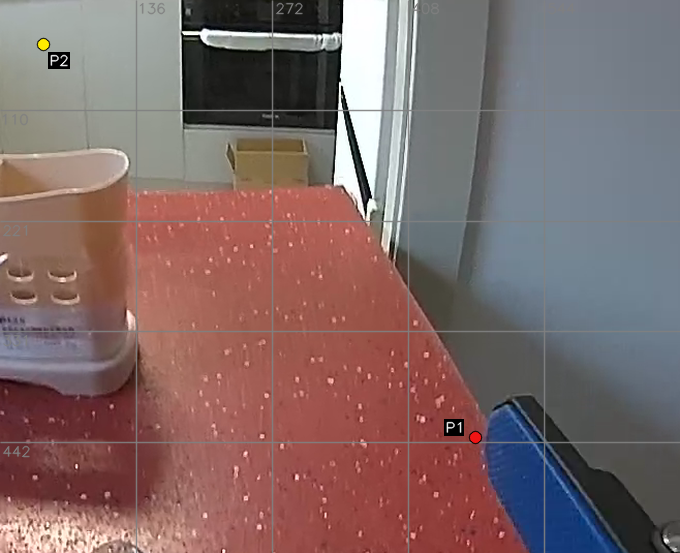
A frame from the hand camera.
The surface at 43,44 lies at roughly 186.0 centimeters from the camera.
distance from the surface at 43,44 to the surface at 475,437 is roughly 203.1 centimeters
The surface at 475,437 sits 35.4 centimeters from the camera.
